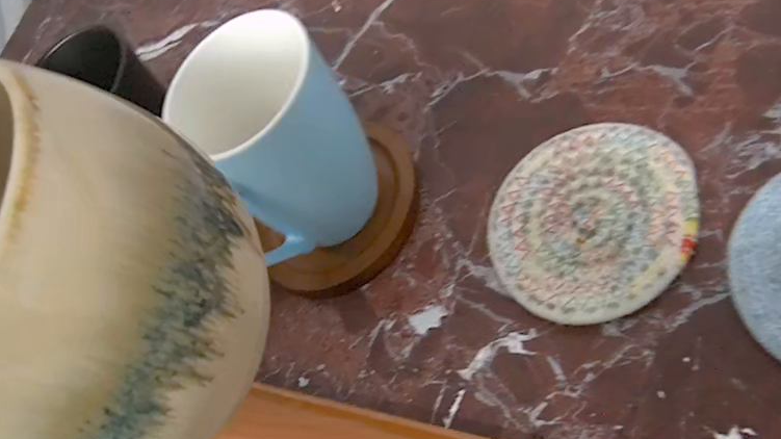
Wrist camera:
How wide must the gripper open to fit around the rattan coaster @ [594, 215]? Tell me briefly. Best guess: 103 millimetres.
Is the cream-yellow glazed mug or the rattan coaster @ [594, 215] the nearer one? Tell me briefly. The cream-yellow glazed mug sits closer.
Distance of the cream-yellow glazed mug @ [40, 302] relative to the rattan coaster @ [594, 215]? Tell me briefly. approx 275 millimetres
